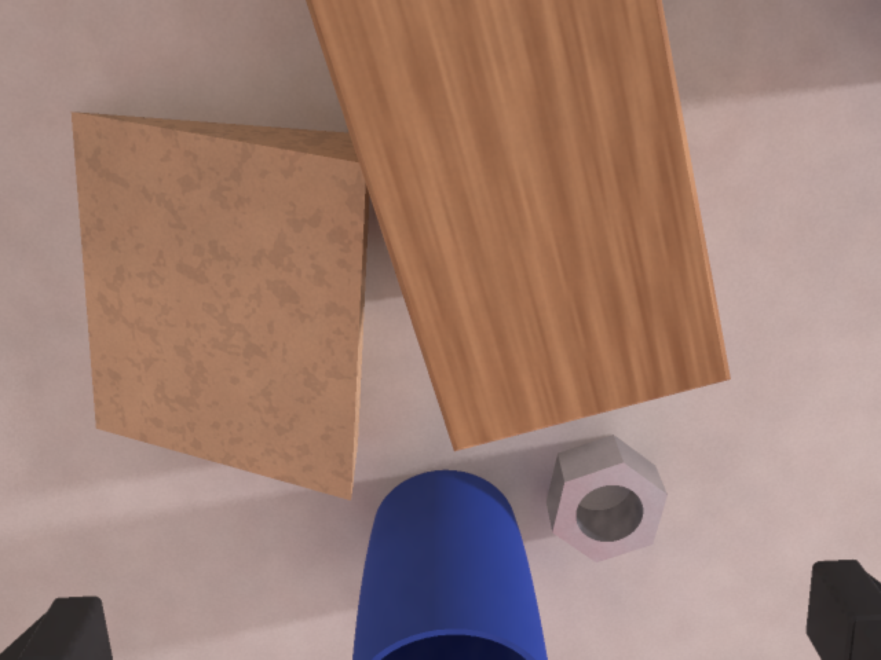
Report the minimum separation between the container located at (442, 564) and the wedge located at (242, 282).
0.6 in
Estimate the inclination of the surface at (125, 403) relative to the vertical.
68 degrees
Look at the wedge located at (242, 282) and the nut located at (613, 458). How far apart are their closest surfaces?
2.0 in
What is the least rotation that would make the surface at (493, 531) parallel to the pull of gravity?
3 degrees
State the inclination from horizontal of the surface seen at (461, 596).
90 degrees
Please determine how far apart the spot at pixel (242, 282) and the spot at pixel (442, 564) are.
2.9 in
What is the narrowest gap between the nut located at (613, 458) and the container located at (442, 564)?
0.3 in
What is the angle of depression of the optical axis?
66 degrees
